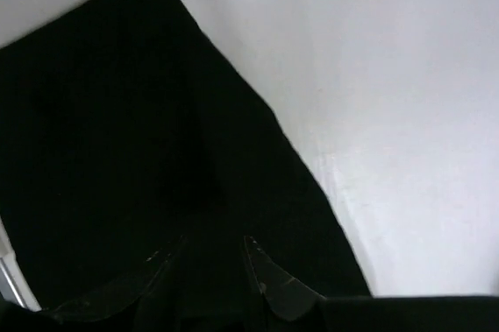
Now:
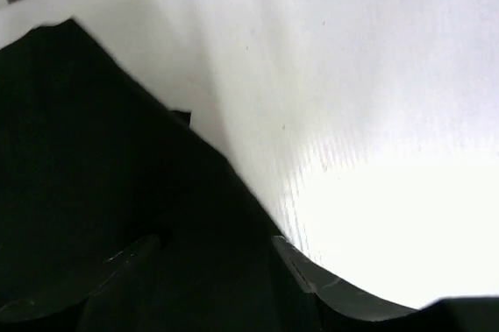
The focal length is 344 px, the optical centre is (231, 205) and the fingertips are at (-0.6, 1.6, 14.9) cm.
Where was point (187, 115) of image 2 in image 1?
[234, 68]
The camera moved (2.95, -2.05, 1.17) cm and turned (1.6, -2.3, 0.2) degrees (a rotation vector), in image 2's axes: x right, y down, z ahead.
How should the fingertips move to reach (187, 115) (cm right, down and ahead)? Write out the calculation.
Match in image 1: (234, 68)
Lens distortion: small
With the camera's turn undone = (234, 68) rotated by (-1.6, 2.3, -0.2) degrees = (247, 79)
Parallax in x = 247 - 187 = 60 px
Pixels from centre = 247 - 231 = 16 px
Depth = (focal length * move right - pixels from centre * move ahead) / parallax = (344 * 2.95 - 16 * 1.17) / 60 = (1014.8 - 18.72) / 60 = 996.08 / 60 = 16.6 cm
Right of the camera = (x - centre x) * depth / focal length = (187 - 231) * 16.6 / 344 = -2.1 cm
Down from the camera = (y - centre y) * depth / focal length = (115 - 205) * 16.6 / 344 = -4.3 cm
Offset = (right, down, depth) - fingertips = (-2.1, -4.3, 16.6) - (-0.6, 1.6, 14.9) = (-1.5, -5.9, 1.7) cm
If I closed now, would that point be between the fingertips? no
